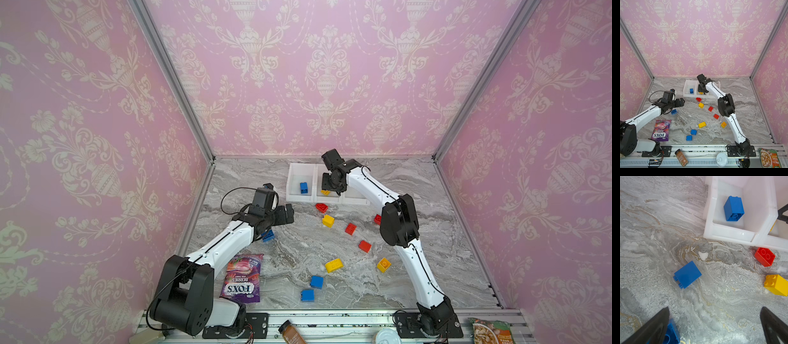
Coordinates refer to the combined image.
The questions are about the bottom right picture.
Laterally, the blue brick @ (687, 274) lies away from the gripper tips by 4.7 cm left.
The remaining forward travel before the fingers are even with the blue brick @ (687, 274) is 8.0 cm.
